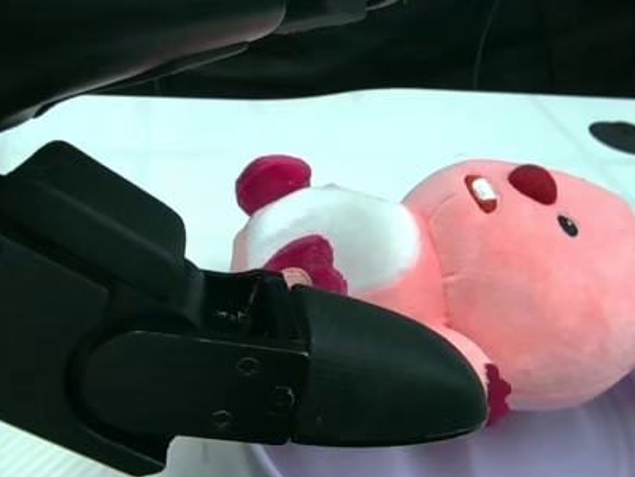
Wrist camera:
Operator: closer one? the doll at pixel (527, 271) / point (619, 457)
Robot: doll at pixel (527, 271)
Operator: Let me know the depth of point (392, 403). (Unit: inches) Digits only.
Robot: 4.5
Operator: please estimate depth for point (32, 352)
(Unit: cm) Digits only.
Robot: 9.1
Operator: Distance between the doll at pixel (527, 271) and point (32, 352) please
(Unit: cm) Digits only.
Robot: 18.8
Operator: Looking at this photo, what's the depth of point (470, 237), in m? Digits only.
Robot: 0.245
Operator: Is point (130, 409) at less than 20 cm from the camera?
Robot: Yep.
